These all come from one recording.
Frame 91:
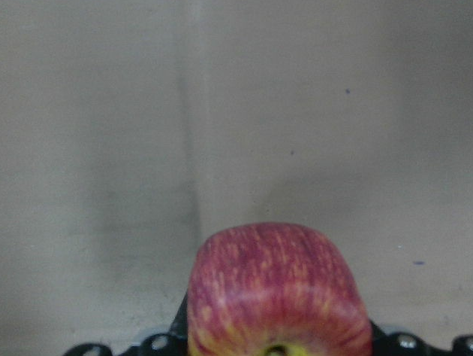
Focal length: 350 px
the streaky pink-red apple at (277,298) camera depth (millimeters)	108
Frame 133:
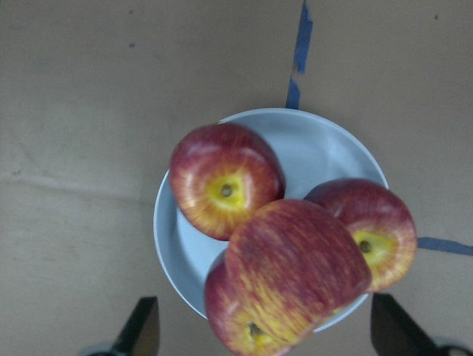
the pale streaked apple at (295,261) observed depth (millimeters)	164
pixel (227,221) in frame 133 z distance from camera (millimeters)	211
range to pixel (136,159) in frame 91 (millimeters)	208
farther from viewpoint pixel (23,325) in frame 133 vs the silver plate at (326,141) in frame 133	pixel (23,325) in frame 133
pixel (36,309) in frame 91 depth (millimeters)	219
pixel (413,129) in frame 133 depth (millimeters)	268
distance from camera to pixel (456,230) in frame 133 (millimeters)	282
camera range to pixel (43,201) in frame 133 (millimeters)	285
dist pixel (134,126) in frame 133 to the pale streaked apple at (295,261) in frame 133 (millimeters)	172
